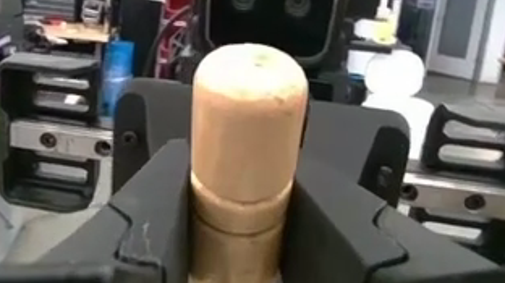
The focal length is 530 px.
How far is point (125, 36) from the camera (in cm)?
471.1
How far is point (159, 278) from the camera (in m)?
0.060
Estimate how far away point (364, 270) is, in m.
0.059
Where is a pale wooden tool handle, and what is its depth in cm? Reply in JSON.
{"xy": [250, 80], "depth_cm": 7.4}
